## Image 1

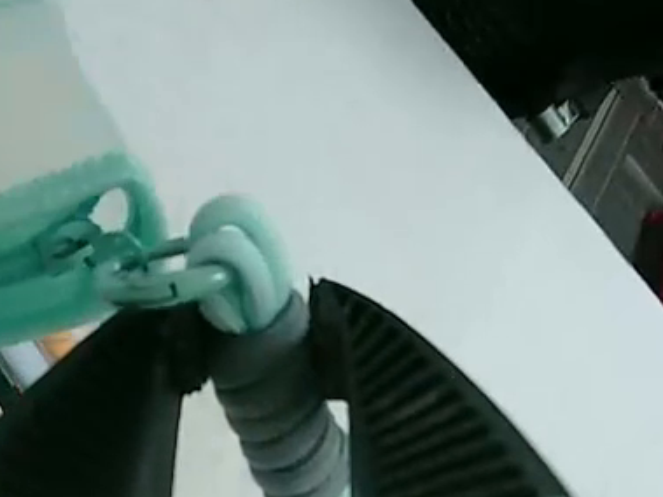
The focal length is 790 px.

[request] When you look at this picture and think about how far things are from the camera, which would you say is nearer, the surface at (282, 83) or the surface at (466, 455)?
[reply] the surface at (466, 455)
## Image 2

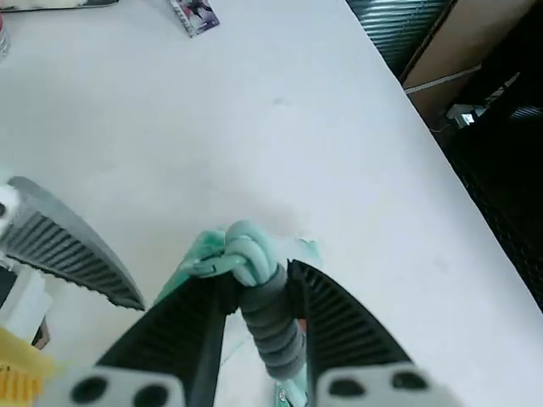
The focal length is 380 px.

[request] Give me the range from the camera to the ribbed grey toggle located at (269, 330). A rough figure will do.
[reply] 0.13m
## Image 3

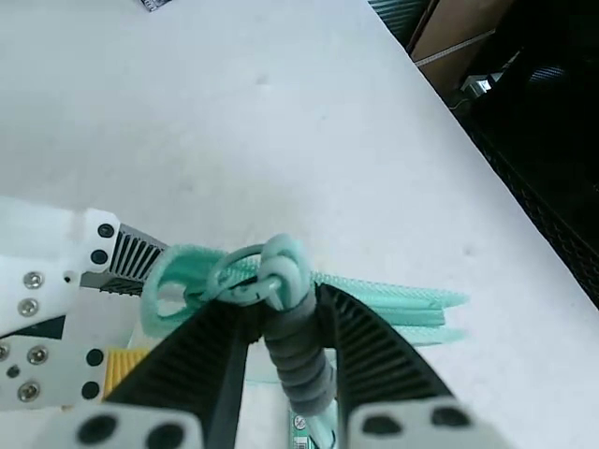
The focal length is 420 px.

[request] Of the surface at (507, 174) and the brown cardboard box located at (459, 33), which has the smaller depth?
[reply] the surface at (507, 174)
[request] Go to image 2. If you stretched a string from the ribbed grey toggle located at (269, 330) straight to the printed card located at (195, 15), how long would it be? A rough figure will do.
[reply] 0.44m
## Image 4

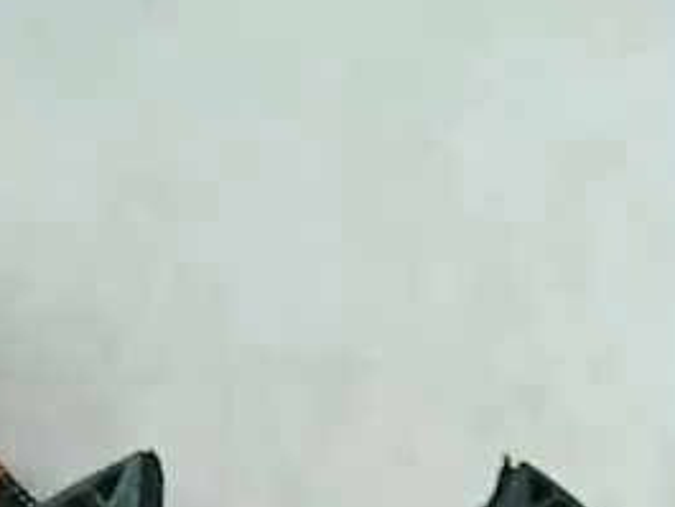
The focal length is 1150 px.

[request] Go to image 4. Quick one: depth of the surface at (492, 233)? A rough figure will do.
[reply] 0.32m
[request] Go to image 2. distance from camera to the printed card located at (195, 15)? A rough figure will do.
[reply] 0.47m
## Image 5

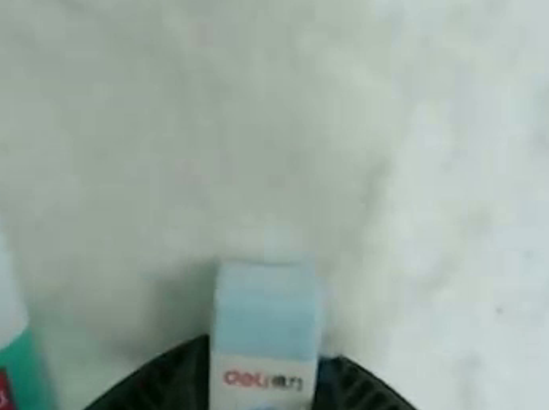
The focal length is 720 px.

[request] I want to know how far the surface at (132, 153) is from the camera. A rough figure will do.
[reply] 0.13m
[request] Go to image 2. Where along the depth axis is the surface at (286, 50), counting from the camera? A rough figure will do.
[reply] 0.50m
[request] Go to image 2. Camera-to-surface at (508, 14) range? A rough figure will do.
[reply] 1.04m
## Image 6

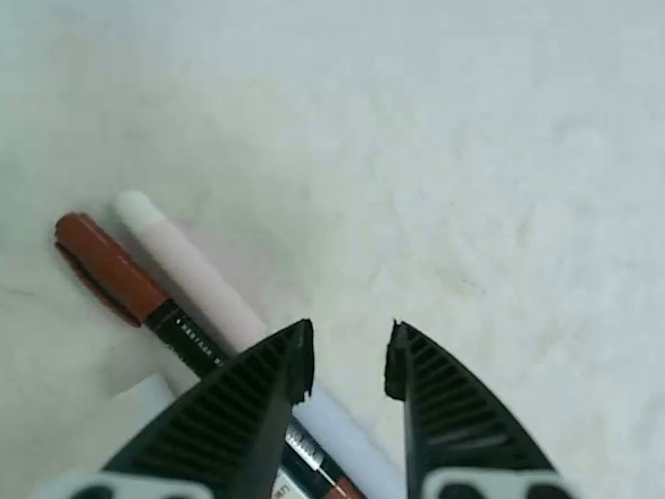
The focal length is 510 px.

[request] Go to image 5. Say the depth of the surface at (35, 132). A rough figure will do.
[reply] 0.13m
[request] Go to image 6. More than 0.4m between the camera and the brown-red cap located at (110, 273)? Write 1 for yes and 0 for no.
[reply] 0
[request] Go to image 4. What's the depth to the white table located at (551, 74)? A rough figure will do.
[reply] 0.35m
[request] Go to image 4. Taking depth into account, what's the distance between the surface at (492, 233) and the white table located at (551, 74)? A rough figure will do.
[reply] 0.06m
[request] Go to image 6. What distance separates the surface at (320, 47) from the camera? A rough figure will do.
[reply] 0.19m
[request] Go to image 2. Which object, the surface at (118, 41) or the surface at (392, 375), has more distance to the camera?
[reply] the surface at (118, 41)
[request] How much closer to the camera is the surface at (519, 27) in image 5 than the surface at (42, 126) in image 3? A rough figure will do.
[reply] 0.22m
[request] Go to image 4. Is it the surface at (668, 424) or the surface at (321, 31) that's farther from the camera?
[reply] the surface at (321, 31)
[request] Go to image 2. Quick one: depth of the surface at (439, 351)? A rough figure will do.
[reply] 0.41m
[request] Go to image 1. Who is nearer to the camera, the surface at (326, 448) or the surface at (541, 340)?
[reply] the surface at (326, 448)
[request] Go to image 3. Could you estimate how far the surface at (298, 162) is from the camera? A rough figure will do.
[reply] 0.41m
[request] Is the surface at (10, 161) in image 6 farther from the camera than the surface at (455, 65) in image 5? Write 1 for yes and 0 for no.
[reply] 1
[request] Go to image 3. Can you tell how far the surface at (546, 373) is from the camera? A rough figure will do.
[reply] 0.41m
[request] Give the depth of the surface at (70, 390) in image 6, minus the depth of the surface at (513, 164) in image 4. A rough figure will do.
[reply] -0.17m
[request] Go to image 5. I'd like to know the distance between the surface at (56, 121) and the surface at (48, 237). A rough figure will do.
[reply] 0.02m
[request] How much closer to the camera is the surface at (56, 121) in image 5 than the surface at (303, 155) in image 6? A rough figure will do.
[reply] 0.05m
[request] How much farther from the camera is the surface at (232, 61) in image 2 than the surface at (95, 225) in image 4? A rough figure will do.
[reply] 0.15m
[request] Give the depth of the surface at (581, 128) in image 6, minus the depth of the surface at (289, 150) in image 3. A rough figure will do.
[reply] -0.21m
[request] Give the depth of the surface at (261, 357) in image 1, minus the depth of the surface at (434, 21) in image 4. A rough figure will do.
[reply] -0.23m
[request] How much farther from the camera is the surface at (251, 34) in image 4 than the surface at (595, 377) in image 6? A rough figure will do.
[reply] 0.16m
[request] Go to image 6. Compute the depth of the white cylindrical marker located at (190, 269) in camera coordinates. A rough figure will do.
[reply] 0.17m
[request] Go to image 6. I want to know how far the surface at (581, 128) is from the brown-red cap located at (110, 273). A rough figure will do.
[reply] 0.18m
